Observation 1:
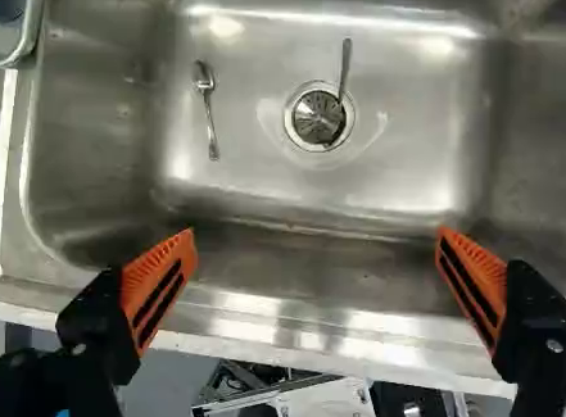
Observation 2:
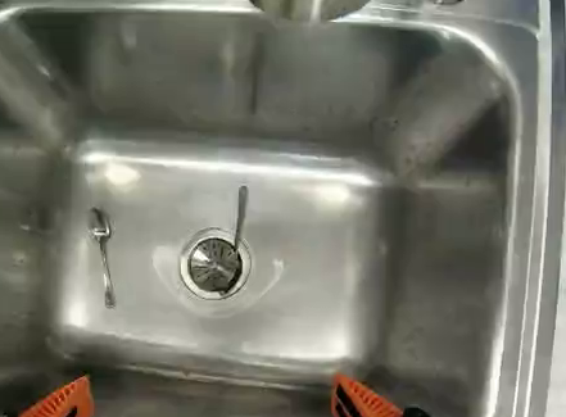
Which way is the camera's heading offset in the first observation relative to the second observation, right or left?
Left
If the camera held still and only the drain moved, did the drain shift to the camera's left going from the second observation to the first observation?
No
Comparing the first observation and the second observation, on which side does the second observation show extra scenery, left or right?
Right
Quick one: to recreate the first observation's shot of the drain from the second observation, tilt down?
Yes
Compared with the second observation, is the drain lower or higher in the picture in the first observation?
Higher
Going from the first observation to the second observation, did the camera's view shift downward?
No
